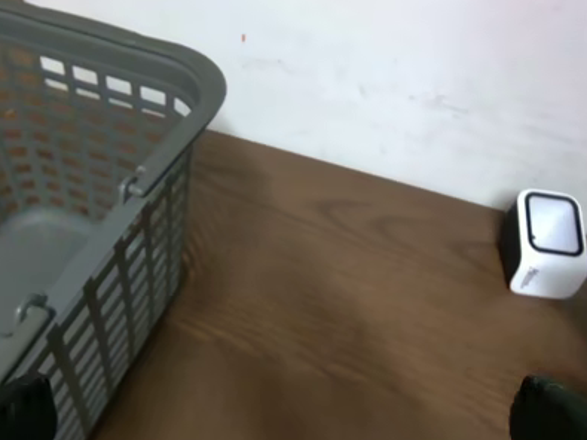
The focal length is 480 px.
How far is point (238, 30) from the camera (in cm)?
65.9
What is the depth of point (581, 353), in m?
0.578
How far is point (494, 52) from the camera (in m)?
0.578
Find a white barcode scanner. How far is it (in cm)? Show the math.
Position in the image: (541, 240)
Endpoints: (543, 191), (543, 296)
Size in the image = 296 − 191 = 105 px
Physical size ≈ 13.7 cm
Depth = focal length × physical size / size in the image = 480 × 13.7 / 105 = 62.6 cm
